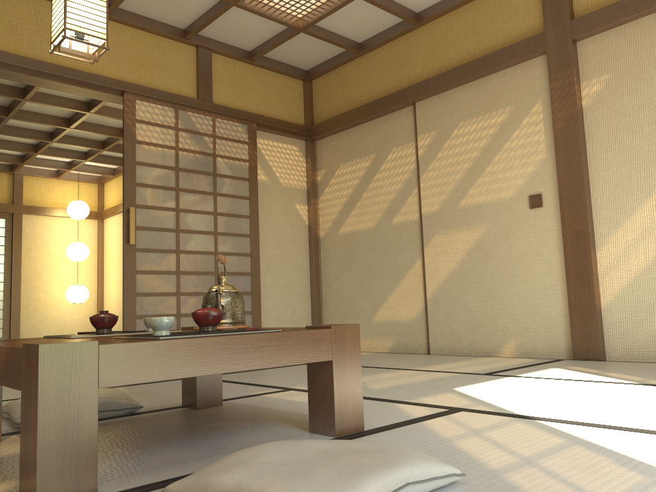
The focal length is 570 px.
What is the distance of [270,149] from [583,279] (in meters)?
3.25

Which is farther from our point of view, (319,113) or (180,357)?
(319,113)

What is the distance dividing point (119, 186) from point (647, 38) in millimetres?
8522

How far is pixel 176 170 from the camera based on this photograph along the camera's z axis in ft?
16.1

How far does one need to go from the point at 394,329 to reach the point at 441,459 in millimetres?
3723

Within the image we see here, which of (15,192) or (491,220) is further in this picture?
(15,192)

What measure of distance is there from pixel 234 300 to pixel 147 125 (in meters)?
3.08

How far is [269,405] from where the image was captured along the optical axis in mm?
2453

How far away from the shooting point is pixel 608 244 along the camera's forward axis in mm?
3808

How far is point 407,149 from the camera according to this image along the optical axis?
17.0ft

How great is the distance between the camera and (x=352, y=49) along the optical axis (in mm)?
5487

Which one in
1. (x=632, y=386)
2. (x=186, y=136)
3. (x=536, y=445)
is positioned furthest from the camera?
(x=186, y=136)

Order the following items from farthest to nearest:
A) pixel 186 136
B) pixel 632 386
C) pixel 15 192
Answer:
pixel 15 192 → pixel 186 136 → pixel 632 386

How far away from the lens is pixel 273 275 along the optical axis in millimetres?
5626

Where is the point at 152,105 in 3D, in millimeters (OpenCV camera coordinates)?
(-1493, -1199, 4842)

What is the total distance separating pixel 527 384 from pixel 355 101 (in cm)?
365

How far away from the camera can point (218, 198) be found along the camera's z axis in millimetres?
5179

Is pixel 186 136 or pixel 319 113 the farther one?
pixel 319 113

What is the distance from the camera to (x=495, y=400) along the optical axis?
235cm

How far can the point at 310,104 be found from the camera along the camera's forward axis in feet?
20.1

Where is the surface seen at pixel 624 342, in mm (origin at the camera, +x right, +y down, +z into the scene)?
(1934, 628, 3701)

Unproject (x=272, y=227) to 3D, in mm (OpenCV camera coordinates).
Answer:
(-555, -189, 5689)

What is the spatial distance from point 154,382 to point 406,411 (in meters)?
1.90
